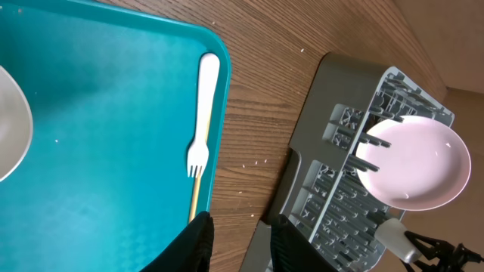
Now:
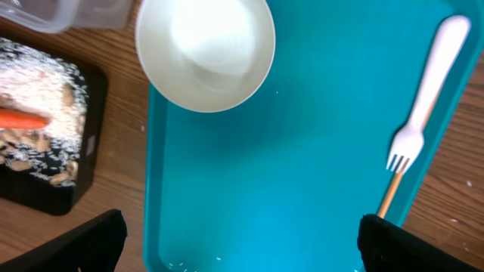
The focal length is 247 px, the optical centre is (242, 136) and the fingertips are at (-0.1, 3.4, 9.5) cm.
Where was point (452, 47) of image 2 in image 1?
[212, 78]
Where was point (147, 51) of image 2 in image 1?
out of view
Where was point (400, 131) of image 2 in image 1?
[191, 147]
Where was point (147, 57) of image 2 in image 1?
out of view
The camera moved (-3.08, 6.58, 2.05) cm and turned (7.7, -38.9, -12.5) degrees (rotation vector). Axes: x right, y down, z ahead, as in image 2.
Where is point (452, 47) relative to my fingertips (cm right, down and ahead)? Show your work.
Same point in image 1: (212, 78)
Lens distortion: small
With the camera's turn undone = (212, 78) rotated by (-7.7, 38.9, 12.5) degrees = (406, 121)
Shift in y = 121 − 47 = 74 px
Pixels from centre = 121 − 136 = -15 px
Depth = (focal length × move down − pixels from centre × move ahead) / shift = (247 × 6.58 − (-15) × 2.05) / 74 = (1625.26 − (-30.75)) / 74 = 1656.01 / 74 = 22.4 cm
Right of the camera ≈ 19.3 cm
Down from the camera ≈ -8.2 cm
Offset = (right, down, depth) − fingertips = (19.3, -8.2, 22.4) − (-0.1, 3.4, 9.5) = (19.4, -11.6, 12.9) cm
Between the fingers? no
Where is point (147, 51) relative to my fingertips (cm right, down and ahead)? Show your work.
Same point in image 1: out of view, so can't triangulate
Depth ≈ 21.2 cm
Right of the camera = (x − centre x) × depth / focal length = (147 − 242) × 21.2 / 247 = -8.2 cm
Down from the camera = (y − centre y) × depth / focal length = (51 − 136) × 21.2 / 247 = -7.3 cm
Offset = (right, down, depth) − fingertips = (-8.2, -7.3, 21.2) − (-0.1, 3.4, 9.5) = (-8.1, -10.7, 11.7) cm
Between the fingers? no
